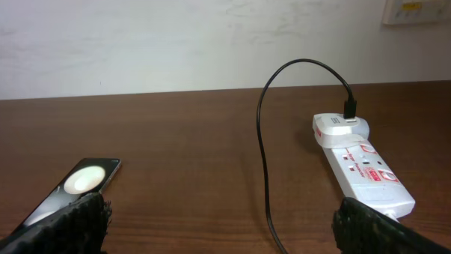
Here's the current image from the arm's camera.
How far should I advance the hand so its fingertips are level with the phone (millimeters)?
Answer:
214 mm
Relative to where the hand is now, is the phone left or right?
Answer:
left
